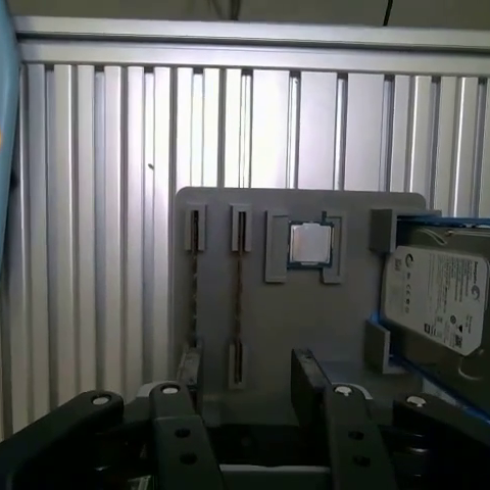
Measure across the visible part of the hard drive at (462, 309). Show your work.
Physical size ≈ 10.6 cm
Edge pixels: (462, 219), (462, 400)
Size in pixels = 400 − 219 = 181 px
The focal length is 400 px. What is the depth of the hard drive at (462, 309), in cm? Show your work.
Depth = focal length × physical size / size in pixels = 400 × 10.6 / 181 = 23.4 cm
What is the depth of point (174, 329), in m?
0.336
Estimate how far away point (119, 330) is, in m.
0.339
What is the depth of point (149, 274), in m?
0.337
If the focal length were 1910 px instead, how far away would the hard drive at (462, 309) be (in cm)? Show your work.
Depth = focal length × physical size / size in pixels = 1910 × 10.6 / 181 = 111.9 cm
